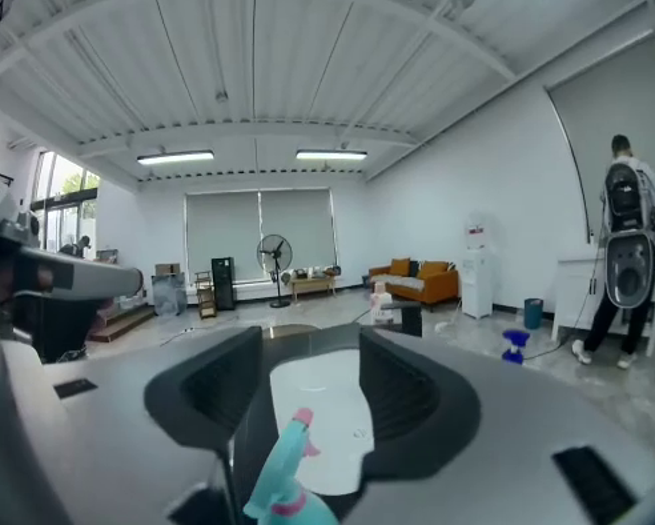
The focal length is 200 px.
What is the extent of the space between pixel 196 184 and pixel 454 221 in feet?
16.081

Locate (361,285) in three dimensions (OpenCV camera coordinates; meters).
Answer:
(0.792, 0.549, 4.718)

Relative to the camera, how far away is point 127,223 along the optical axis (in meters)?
3.102

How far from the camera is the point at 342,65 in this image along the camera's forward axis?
4.602 feet

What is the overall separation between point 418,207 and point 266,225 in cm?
306.7

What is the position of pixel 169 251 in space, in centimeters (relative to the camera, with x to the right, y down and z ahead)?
(-323.6, -14.4, 345.4)

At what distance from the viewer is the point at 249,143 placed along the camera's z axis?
8.792 ft

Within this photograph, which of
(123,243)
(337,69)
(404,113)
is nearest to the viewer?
(337,69)

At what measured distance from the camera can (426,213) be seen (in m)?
3.200

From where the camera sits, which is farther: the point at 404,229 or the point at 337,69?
the point at 404,229

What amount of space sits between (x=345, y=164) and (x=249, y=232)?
2550 millimetres

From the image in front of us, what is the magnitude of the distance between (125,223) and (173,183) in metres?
1.421

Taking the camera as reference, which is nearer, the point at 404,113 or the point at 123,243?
the point at 404,113

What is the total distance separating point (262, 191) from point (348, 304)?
2.953m

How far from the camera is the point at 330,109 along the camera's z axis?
2.110m

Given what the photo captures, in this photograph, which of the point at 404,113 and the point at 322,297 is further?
the point at 322,297

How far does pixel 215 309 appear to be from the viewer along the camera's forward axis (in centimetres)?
316.8

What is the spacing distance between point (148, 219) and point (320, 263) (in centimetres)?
392.3

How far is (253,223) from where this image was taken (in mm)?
4050

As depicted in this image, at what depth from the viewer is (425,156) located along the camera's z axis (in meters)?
2.931

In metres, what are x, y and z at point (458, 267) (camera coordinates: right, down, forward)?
(1.979, 0.114, 2.806)

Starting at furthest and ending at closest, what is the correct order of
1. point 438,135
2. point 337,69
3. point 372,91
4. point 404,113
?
1. point 438,135
2. point 404,113
3. point 372,91
4. point 337,69

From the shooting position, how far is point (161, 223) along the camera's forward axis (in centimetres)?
337.0
